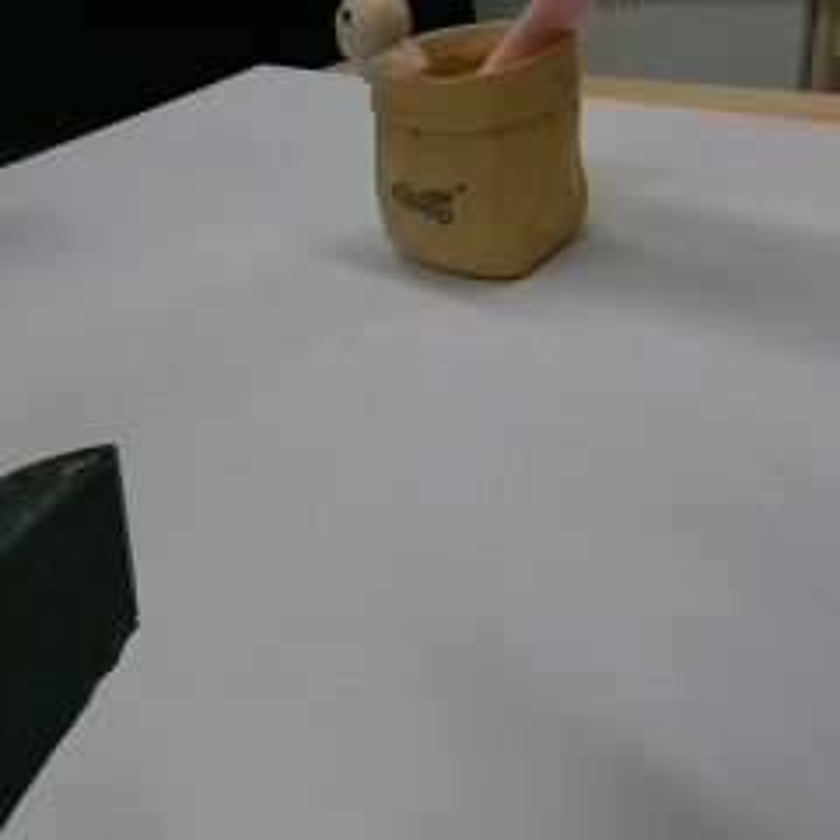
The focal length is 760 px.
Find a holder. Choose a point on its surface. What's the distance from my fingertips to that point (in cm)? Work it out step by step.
Where the fingertips would meet: at (492, 463), depth ≈ 11.2 cm
Holder: at (481, 155), depth ≈ 26.1 cm
Ahead = object depth - fingertip depth = 26.1 - 11.2 = 14.9 cm
Right of the fingertips ≈ 0.8 cm
Down from the fingertips ≈ -9.7 cm
Distance = √(ahead² + right² + down²) = √(14.9² + 0.8² + (-9.7)²) = 17.8 cm
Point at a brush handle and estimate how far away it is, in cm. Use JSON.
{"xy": [530, 36], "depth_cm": 26.7}
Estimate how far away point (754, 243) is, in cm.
28.1
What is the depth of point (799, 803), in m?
0.130
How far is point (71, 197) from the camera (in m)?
0.478
